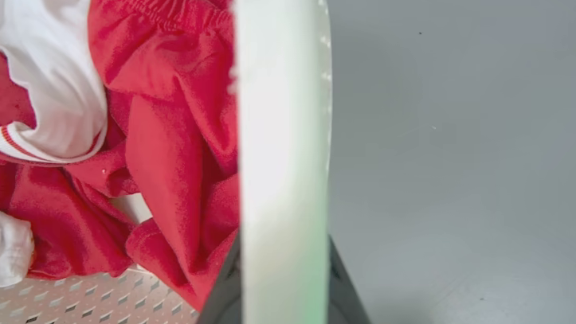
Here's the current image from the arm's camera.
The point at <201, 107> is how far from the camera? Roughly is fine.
183 mm

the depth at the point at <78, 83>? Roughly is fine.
212 mm

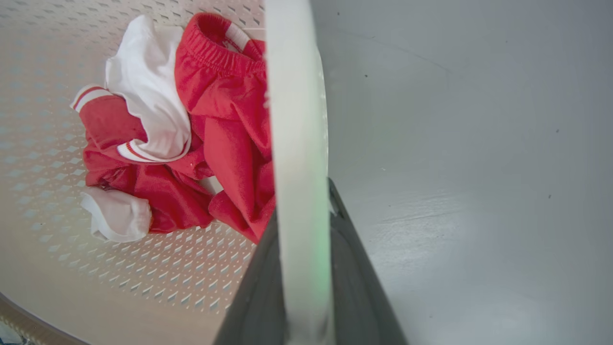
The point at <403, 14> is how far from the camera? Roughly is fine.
217 mm

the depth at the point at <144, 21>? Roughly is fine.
198 mm

